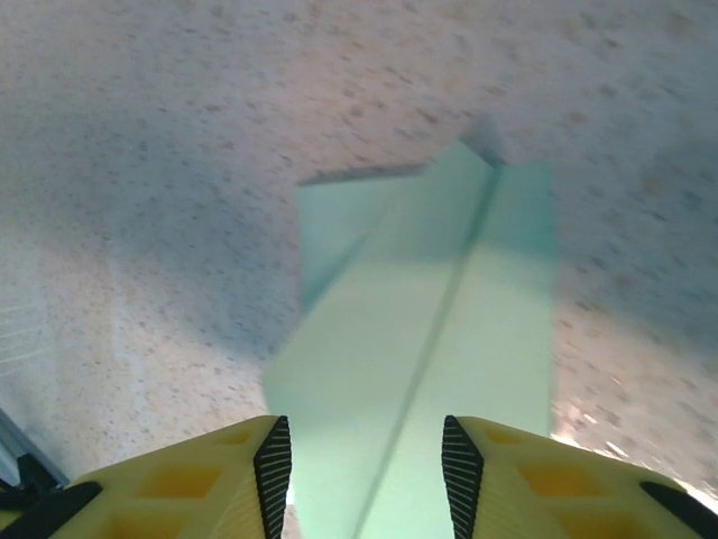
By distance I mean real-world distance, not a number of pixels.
Measure how far the spot at pixel <11, 230> and the spot at pixel <497, 161> are from each other. Tell me briefly. About 0.432 meters apart.
Depth check: which is nearer the camera, the spot at pixel <497, 161> or the spot at pixel <249, 482>? Tell me briefly. The spot at pixel <249, 482>.
How far away from the viewer does the plane near <449, 326> sit? Tell me briefly. Approximately 0.144 meters.
